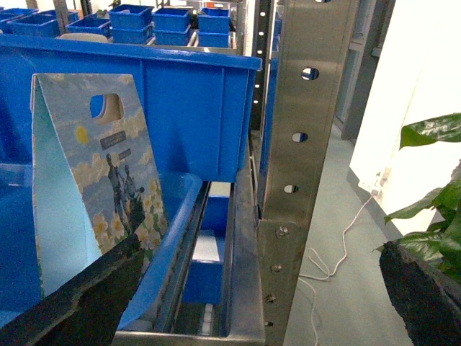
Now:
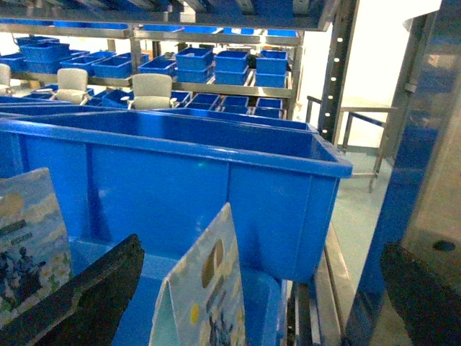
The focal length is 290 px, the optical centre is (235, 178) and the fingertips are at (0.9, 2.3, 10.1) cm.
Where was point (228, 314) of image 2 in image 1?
[137, 175]
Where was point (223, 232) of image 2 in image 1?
[122, 92]
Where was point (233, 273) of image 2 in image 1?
[141, 140]
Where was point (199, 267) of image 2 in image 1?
[86, 97]
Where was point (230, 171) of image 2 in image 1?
[144, 69]
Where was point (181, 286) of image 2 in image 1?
[58, 94]
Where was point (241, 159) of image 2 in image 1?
[153, 56]
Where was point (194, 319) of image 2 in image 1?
[81, 139]
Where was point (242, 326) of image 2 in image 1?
[158, 198]
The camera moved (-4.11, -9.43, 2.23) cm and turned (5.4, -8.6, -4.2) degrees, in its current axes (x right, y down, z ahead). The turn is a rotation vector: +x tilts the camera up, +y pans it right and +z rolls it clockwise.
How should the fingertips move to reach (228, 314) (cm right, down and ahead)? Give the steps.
Match in image 1: (137, 175)
Lens distortion: small
With the camera's turn undone = (137, 175) rotated by (-5.4, 8.6, 4.2) degrees = (183, 197)
Parallax in y = 197 - 314 = -117 px
Pixels from centre = 197 - 178 = 19 px
Depth = (focal length * move down - pixels from centre * move ahead) / parallax = (290 * (-9.43) - 19 * 2.23) / (-117) = (-2734.7 - 42.37) / (-117) = -2777.07 / (-117) = 23.7 cm
Right of the camera ≈ -0.6 cm
Down from the camera ≈ 11.3 cm
From the fingertips = (right, down, depth) - fingertips = (-0.6, 11.3, 23.7) - (0.9, 2.3, 10.1) = (-1.5, 9.0, 13.6) cm
Between the fingers? no
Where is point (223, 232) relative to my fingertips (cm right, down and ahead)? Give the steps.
Match in image 1: (122, 92)
Lens distortion: small
With the camera's turn undone = (122, 92) rotated by (-5.4, 8.6, 4.2) degrees = (177, 118)
Parallax in y = 118 - 232 = -114 px
Pixels from centre = 118 - 178 = -60 px
Depth = (focal length * move down - pixels from centre * move ahead) / parallax = (290 * (-9.43) - (-60) * 2.23) / (-114) = (-2734.7 - (-133.8)) / (-114) = -2600.9 / (-114) = 22.8 cm
Right of the camera = (x - centre x) * depth / focal length = (223 - 235) * 22.8 / 290 = -0.9 cm
Down from the camera = (y - centre y) * depth / focal length = (232 - 178) * 22.8 / 290 = 4.2 cm
From the fingertips = (right, down, depth) - fingertips = (-0.9, 4.2, 22.8) - (0.9, 2.3, 10.1) = (-1.8, 1.9, 12.7) cm
Between the fingers? no
